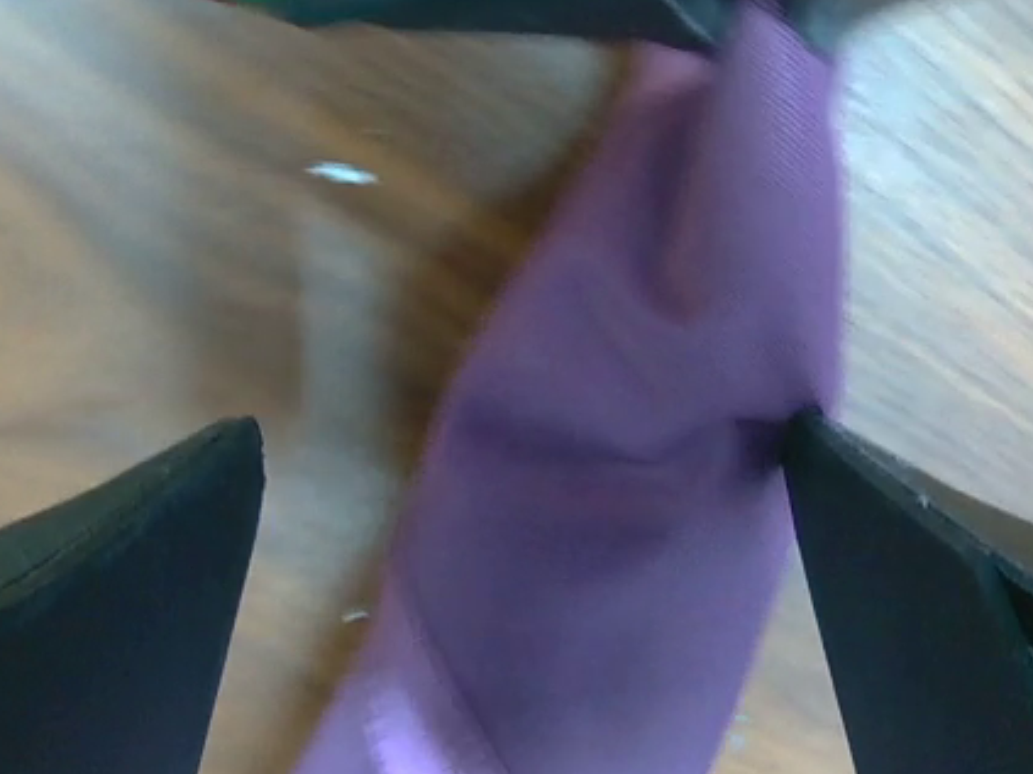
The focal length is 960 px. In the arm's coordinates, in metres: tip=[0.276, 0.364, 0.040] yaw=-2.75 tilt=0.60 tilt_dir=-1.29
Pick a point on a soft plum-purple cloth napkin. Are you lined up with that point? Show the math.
Soft plum-purple cloth napkin: at (523, 726)
Where the gripper would land if lowered straight down: (518, 420)
Gap right in the picture ≈ 0.000 m
Gap up in the picture ≈ -0.045 m
Picture right, in the arm's axes = (cos(yaw), sin(yaw)) = (cos(-2.75), sin(-2.75)) = (-0.924, -0.382)
Picture up, in the arm's axes = (-sin(yaw), cos(yaw)) = (0.382, -0.924)
Move = gap right × picture right + gap up × picture up = 0.000 × (-0.924, -0.382) + (-0.045) × (0.382, -0.924) = (-0.017, 0.042) m
New position = tip + move = (0.276, 0.364) + (-0.017, 0.042) = (0.259, 0.406) m
Distance to move = √((-0.017)² + 0.042²) = 0.045 m
Lined up (within 0.02 m)? 0.045 ≥ 0.02, so no
